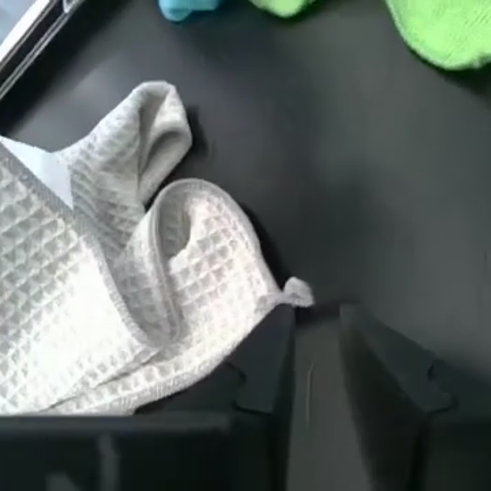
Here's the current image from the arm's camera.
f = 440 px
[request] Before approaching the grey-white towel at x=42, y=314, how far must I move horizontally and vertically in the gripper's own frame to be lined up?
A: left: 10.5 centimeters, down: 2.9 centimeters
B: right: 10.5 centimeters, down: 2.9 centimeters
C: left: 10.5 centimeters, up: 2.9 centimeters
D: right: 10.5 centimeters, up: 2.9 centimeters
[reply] A: left: 10.5 centimeters, down: 2.9 centimeters
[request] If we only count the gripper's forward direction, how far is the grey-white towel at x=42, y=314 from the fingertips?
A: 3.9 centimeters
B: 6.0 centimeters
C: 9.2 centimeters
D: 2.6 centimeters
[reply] B: 6.0 centimeters
